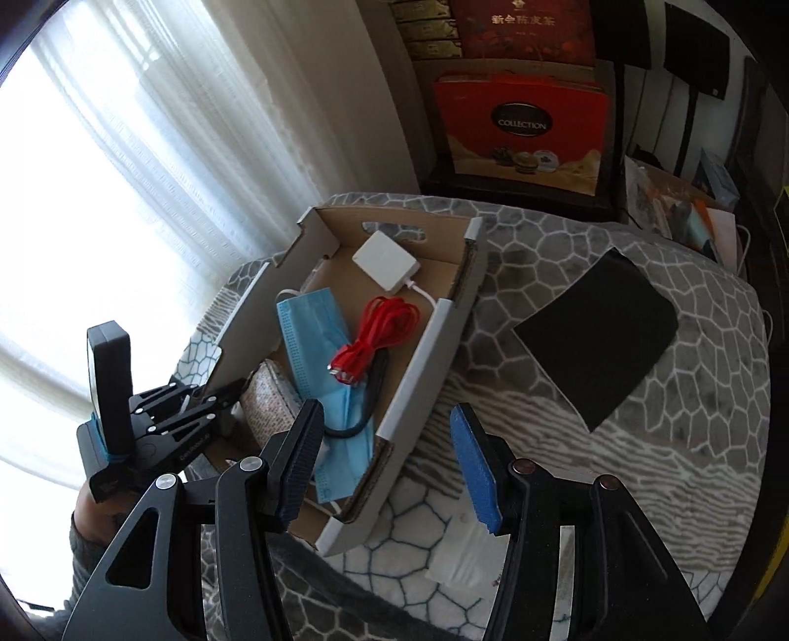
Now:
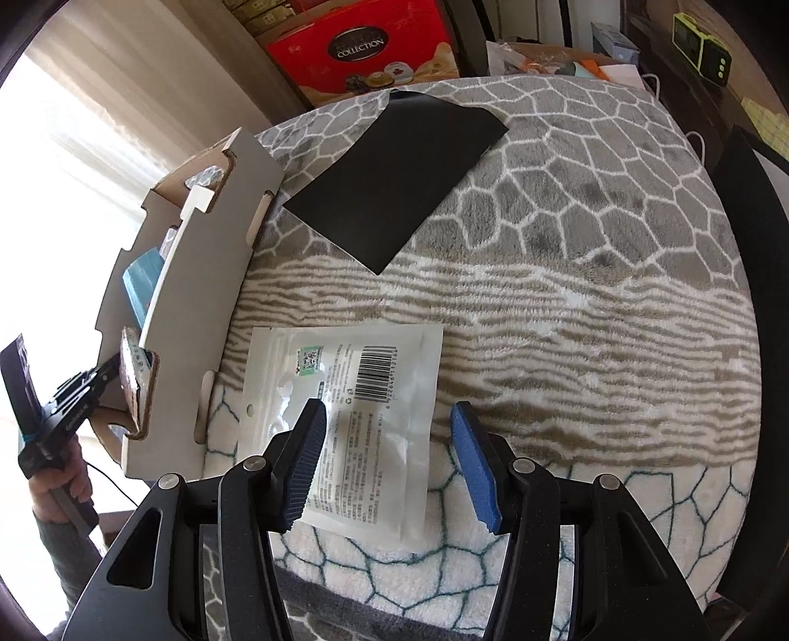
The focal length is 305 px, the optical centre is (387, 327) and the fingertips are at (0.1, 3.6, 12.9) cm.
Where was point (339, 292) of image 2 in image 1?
[561, 438]
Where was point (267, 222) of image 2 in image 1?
[475, 325]
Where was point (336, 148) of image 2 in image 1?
[555, 281]
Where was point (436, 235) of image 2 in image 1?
[630, 413]
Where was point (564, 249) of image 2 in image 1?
[688, 441]
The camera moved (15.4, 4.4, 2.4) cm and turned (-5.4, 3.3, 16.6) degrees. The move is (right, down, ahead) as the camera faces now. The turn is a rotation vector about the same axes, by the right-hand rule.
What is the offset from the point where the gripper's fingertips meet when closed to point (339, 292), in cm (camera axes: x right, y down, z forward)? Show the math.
Match in image 1: (561, 438)
Lens distortion: too large to triangulate
Estimated depth ≈ 16.7 cm
Right of the camera = (x - centre x) × depth / focal length = (339 - 387) × 16.7 / 305 = -2.6 cm
Down from the camera = (y - centre y) × depth / focal length = (292 - 327) × 16.7 / 305 = -1.9 cm
From the fingertips = (right, down, depth) - fingertips = (-2.6, -1.9, 16.7) - (0.1, 3.6, 12.9) = (-2.7, -5.5, 3.8) cm
Between the fingers? no
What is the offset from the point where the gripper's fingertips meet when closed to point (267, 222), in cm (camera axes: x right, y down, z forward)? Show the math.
Match in image 1: (475, 325)
Lens distortion: too large to triangulate
Estimated depth ≈ 21.5 cm
Right of the camera ≈ -9.4 cm
Down from the camera ≈ -8.3 cm
From the fingertips = (right, down, depth) - fingertips = (-9.4, -8.3, 21.5) - (0.1, 3.6, 12.9) = (-9.5, -11.9, 8.6) cm
Between the fingers? no
